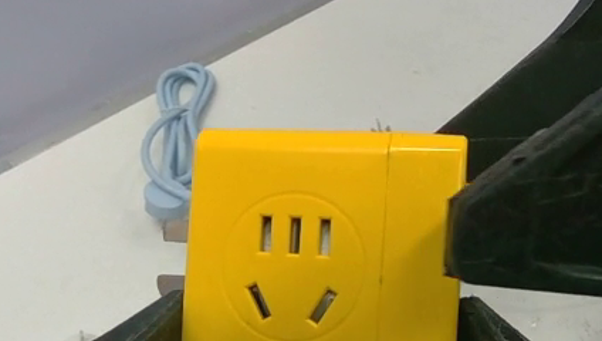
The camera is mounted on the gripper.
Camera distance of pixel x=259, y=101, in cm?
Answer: 66.7cm
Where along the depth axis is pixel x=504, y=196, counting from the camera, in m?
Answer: 0.089m
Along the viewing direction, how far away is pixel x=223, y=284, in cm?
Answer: 12.9cm
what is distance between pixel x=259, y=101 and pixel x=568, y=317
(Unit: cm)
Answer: 37.7cm
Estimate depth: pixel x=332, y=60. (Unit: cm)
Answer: 70.8cm
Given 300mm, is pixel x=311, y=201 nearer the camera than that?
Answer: Yes
